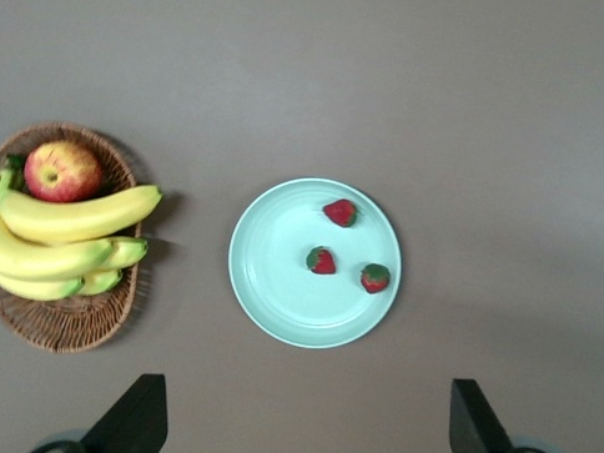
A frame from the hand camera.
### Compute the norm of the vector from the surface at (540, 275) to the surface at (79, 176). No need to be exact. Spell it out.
Fifty-three centimetres

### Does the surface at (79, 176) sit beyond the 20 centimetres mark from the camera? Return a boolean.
True

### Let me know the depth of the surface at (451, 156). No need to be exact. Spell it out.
Fifty-four centimetres

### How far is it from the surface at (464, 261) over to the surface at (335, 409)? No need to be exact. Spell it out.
Twenty-four centimetres

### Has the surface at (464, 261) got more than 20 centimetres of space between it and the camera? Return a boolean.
True

